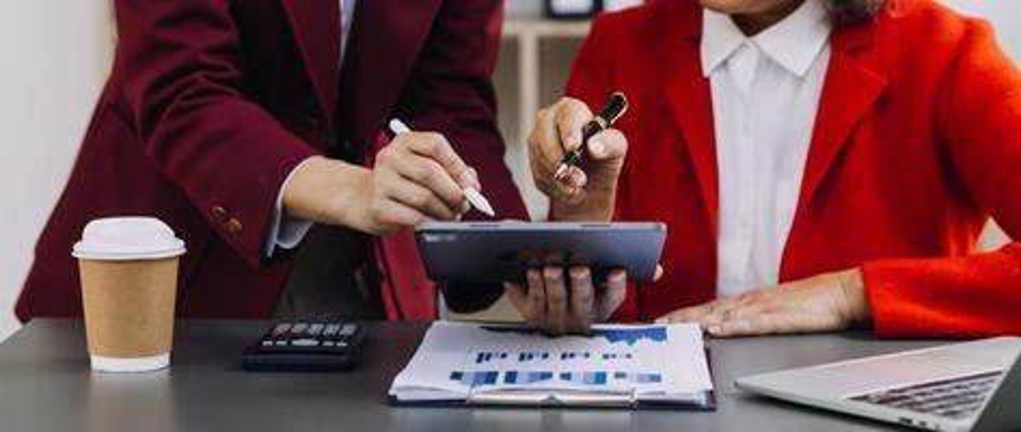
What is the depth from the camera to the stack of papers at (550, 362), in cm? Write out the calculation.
Edge pixels: (392, 380), (713, 384)
True span across the line of sight ≈ 25.1 cm
Apparent span = √((713 − 392)² + (384 − 380)²) = 321 px
Focal length ≈ 1490 px
Distance from the camera = focal length × true span / apparent span = 1490 × 25.1 / 321 = 116.5 cm
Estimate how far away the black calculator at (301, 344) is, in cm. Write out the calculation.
Edge pixels: (244, 349), (361, 348)
True span across the line of sight ≈ 9.4 cm
Apparent span = √((361 − 244)² + (349 − 348)²) = 117 px
Distance from the camera = focal length × true span / apparent span = 1490 × 9.4 / 117 = 119.7 cm
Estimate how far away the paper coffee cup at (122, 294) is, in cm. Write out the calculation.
Edge pixels: (129, 217), (129, 372)
True span across the line of sight ≈ 12.3 cm
Apparent span = 372 − 217 = 155 px
Distance from the camera = focal length × true span / apparent span = 1490 × 12.3 / 155 = 118.2 cm
